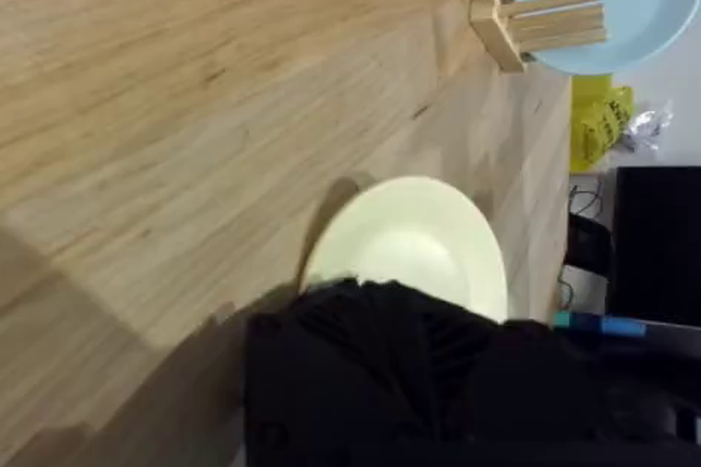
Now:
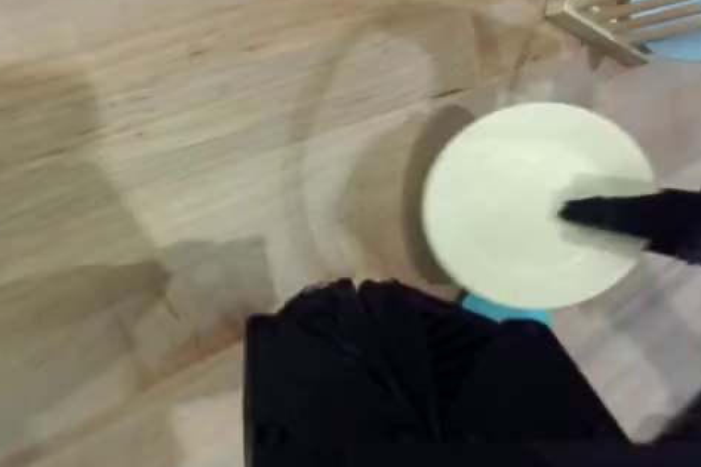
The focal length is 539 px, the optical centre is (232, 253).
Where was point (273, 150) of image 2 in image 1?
[295, 215]
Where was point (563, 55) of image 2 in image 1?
[477, 63]
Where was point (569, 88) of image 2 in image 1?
[481, 97]
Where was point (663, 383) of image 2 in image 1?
hidden
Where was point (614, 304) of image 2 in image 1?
hidden
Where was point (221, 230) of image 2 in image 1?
hidden
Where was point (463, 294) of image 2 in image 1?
hidden
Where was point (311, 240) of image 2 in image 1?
hidden
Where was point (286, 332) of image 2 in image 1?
on the gripper
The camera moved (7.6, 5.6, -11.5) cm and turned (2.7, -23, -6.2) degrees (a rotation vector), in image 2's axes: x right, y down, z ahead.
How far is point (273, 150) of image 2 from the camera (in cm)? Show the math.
In image 1: (295, 215)
Lens distortion: small
Corrected for the turn = (295, 215) rotated by (-2.7, 23, 6.2) degrees = (541, 258)
Disparity in x = 541 - 273 = 268 px
Pixels from centre = 541 - 232 = 309 px
Depth = (focal length * move right - pixels from centre * move ahead) / disparity = (539 * 7.6 - 309 * (-11.5)) / 268 = (4096.4 - (-3553.5)) / 268 = 7649.9 / 268 = 28.5 cm
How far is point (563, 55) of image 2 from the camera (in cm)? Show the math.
In image 1: (477, 63)
Lens distortion: small
Corrected for the turn = (477, 63) rotated by (-2.7, 23, 6.2) degrees = (838, 81)
Disparity in x = 838 - 563 = 275 px
Pixels from centre = 838 - 232 = 606 px
Depth = (focal length * move right - pixels from centre * move ahead) / disparity = (539 * 7.6 - 606 * (-11.5)) / 275 = (4096.4 - (-6969)) / 275 = 11065.4 / 275 = 40.2 cm
